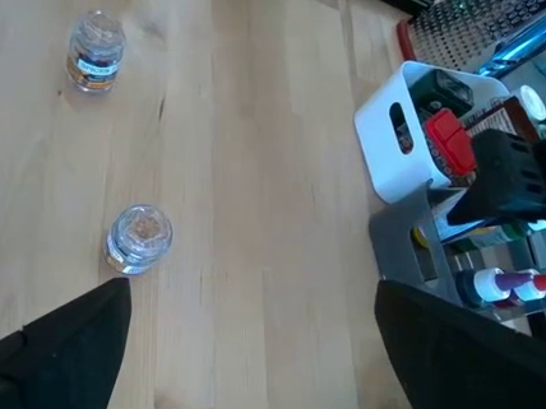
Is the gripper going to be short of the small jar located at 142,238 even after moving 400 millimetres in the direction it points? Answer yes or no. No
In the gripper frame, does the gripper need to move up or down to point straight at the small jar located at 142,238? Down
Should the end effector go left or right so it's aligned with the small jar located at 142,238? Left
